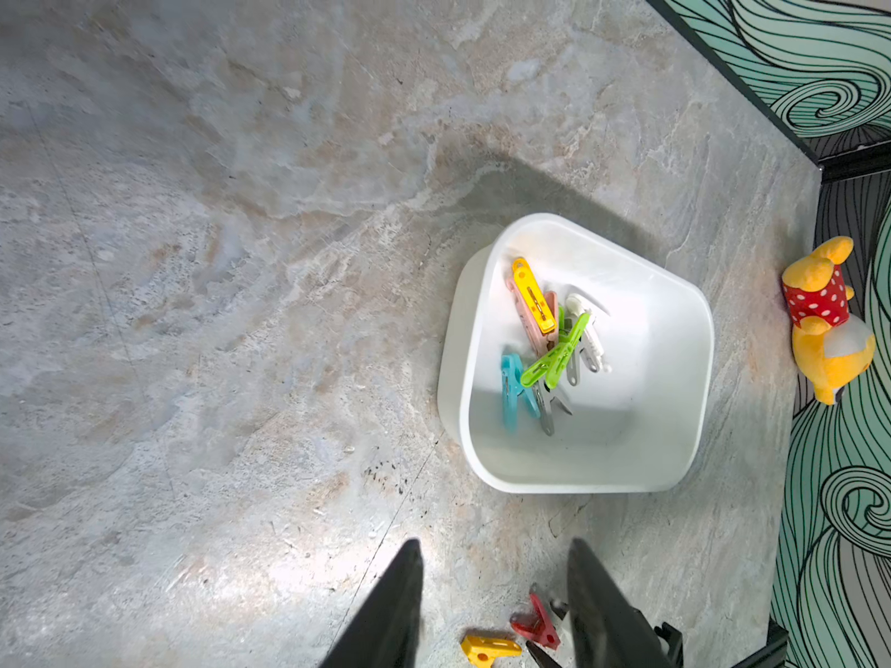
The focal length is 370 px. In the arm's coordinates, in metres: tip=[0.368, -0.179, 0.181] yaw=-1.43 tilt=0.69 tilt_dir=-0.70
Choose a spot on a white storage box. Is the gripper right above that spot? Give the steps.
White storage box: pixel (626, 441)
Where the gripper would land: (354, 417)
Offset right in the picture: about 0.260 m
Offset up in the picture: about -0.053 m
Picture right, in the arm's axes = (cos(yaw), sin(yaw)) = (cos(-1.43), sin(-1.43)) = (0.140, -0.990)
Picture up, in the arm's axes = (-sin(yaw), cos(yaw)) = (0.990, 0.140)
Move = offset right * picture right + offset up * picture up = 0.260 * (0.140, -0.990) + (-0.053) * (0.990, 0.140) = (-0.016, -0.265) m
New position = tip + move = (0.368, -0.179) + (-0.016, -0.265) = (0.352, -0.444) m
Length of the move = sqrt((-0.016)^2 + (-0.265)^2) = 0.265 m
Lined up (within 0.02 m)? 0.265 >= 0.02, so no
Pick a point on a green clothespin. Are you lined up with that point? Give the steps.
Green clothespin: pixel (548, 367)
Where the gripper would land: (354, 417)
Offset right in the picture: about 0.144 m
Offset up in the picture: about 0.025 m
Picture right, in the arm's axes = (cos(yaw), sin(yaw)) = (cos(-1.43), sin(-1.43)) = (0.140, -0.990)
Picture up, in the arm's axes = (-sin(yaw), cos(yaw)) = (0.990, 0.140)
Move = offset right * picture right + offset up * picture up = 0.144 * (0.140, -0.990) + 0.025 * (0.990, 0.140) = (0.045, -0.139) m
New position = tip + move = (0.368, -0.179) + (0.045, -0.139) = (0.413, -0.318) m
Length of the move = sqrt(0.045^2 + (-0.139)^2) = 0.146 m
Lined up (within 0.02 m)? 0.146 >= 0.02, so no
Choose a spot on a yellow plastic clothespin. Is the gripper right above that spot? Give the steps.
Yellow plastic clothespin: pixel (497, 646)
Where the gripper would land: (354, 417)
Offset right in the picture: about 0.107 m
Offset up in the picture: about -0.186 m
Picture right, in the arm's axes = (cos(yaw), sin(yaw)) = (cos(-1.43), sin(-1.43)) = (0.140, -0.990)
Picture up, in the arm's axes = (-sin(yaw), cos(yaw)) = (0.990, 0.140)
Move = offset right * picture right + offset up * picture up = 0.107 * (0.140, -0.990) + (-0.186) * (0.990, 0.140) = (-0.169, -0.132) m
New position = tip + move = (0.368, -0.179) + (-0.169, -0.132) = (0.199, -0.311) m
Length of the move = sqrt((-0.169)^2 + (-0.132)^2) = 0.214 m
Lined up (within 0.02 m)? 0.214 >= 0.02, so no
